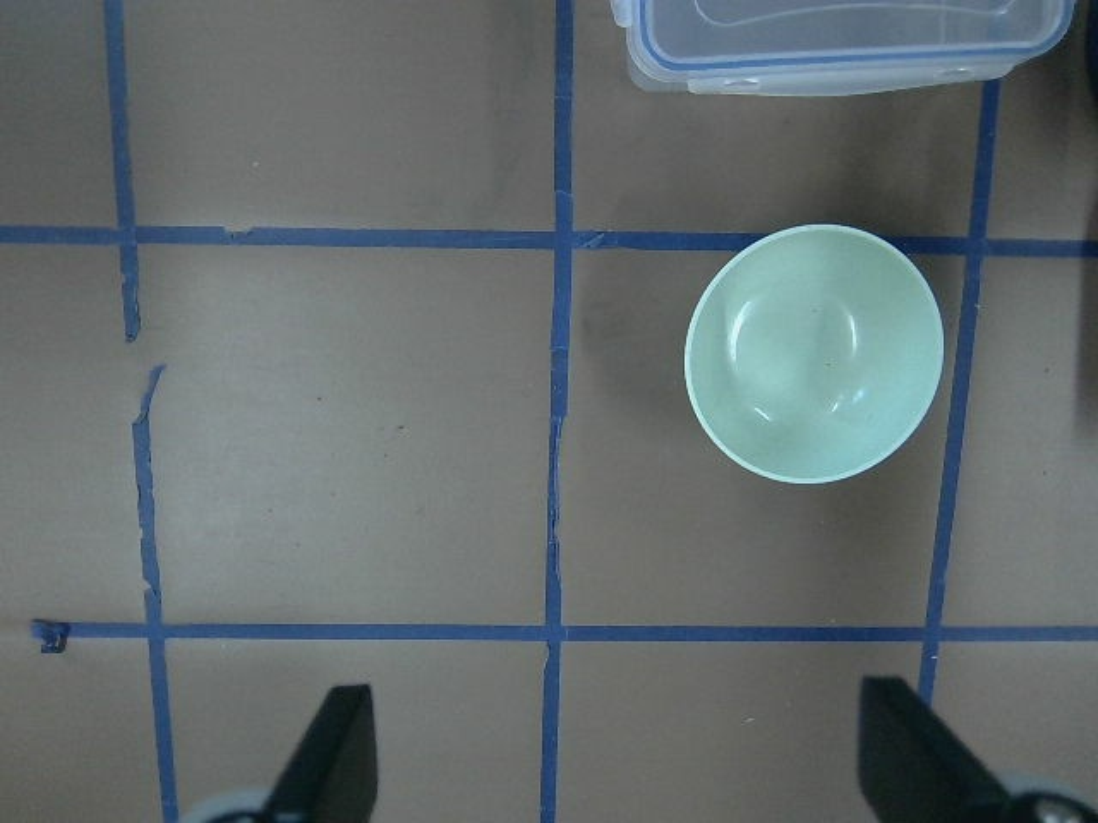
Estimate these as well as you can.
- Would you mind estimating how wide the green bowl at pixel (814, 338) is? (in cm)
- roughly 13.3 centimeters
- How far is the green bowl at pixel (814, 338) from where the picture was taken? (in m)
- roughly 0.462 meters
